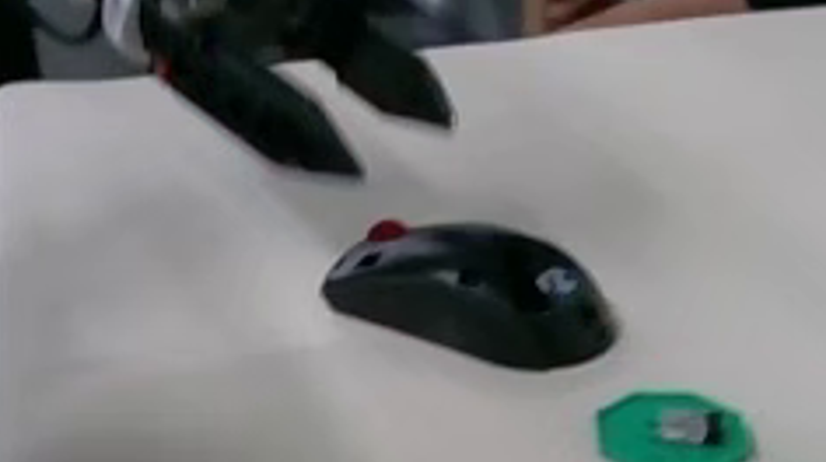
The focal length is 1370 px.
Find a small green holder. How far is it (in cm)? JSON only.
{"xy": [663, 435], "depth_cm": 41.7}
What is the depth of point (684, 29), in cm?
81.3
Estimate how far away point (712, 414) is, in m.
0.421
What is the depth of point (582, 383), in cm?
45.7
